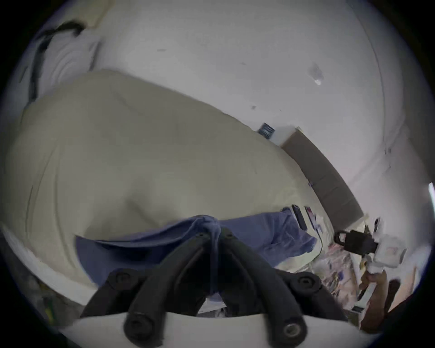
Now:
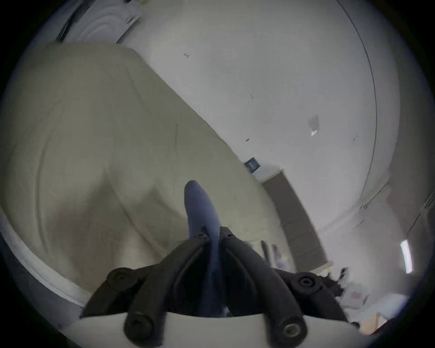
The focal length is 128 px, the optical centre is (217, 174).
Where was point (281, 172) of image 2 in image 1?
[297, 130]
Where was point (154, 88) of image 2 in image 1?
[141, 93]
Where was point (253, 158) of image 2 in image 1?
[264, 124]
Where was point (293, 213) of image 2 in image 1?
[320, 170]
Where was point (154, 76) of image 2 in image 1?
[137, 83]
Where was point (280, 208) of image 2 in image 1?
[305, 167]
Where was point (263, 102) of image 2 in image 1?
[254, 66]
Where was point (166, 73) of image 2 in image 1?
[147, 74]
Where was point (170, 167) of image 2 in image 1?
[181, 161]
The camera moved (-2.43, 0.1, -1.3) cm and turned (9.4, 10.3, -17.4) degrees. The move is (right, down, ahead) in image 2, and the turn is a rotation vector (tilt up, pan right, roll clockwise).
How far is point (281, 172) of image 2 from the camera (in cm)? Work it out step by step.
In image 1: (297, 130)
Lens distortion: too large to triangulate
Estimated depth ≈ 143.5 cm
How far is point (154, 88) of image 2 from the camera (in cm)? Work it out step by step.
In image 1: (141, 93)
Lens distortion: too large to triangulate
Estimated depth ≈ 55.7 cm
